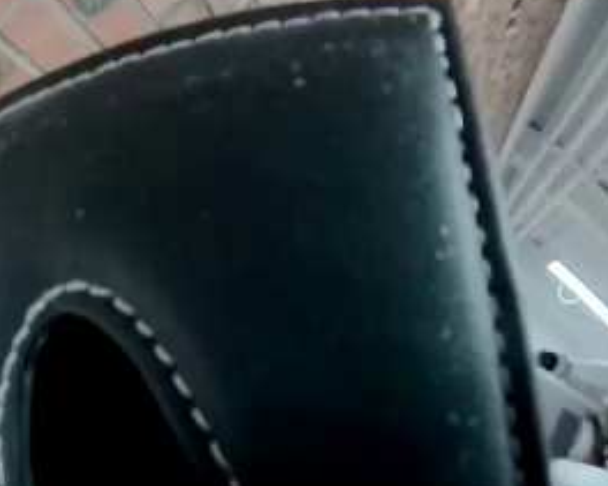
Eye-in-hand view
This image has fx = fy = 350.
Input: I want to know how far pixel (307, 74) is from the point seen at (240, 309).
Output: 5 centimeters
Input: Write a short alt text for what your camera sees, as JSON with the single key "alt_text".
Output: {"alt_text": "Close-up of a dark, leather-like item with pale stitching and a rounded opening, with brickwork and a white ceiling behind it"}
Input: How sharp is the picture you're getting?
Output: Fairly soft and slightly blurry
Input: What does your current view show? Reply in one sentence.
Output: A dark, smooth item edged with light stitching fills most of the view, with a reddish brick surface at the top left and a pale ceiling with a bright light on the right.
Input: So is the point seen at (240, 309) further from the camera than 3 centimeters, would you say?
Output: Yes
